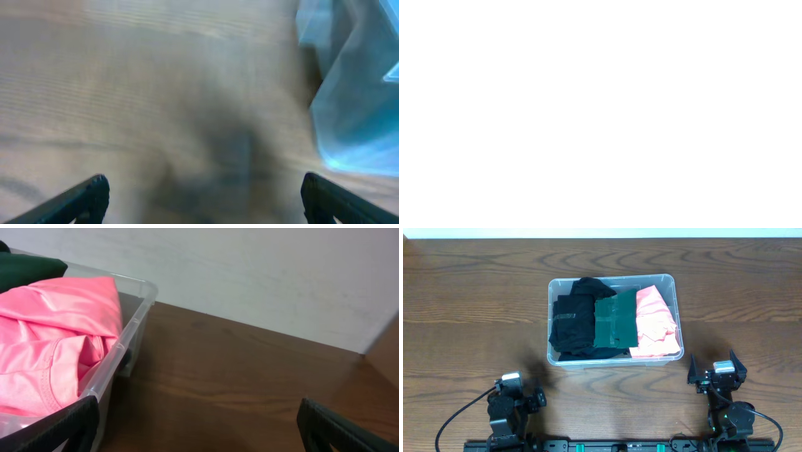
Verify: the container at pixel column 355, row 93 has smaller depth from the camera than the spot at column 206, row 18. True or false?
True.
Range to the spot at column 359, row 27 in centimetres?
About 12.8 cm.
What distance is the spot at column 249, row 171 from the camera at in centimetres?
About 18.6 cm.
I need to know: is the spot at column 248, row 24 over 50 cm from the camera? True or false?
False.
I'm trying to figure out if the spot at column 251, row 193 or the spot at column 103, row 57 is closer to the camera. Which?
The spot at column 251, row 193.
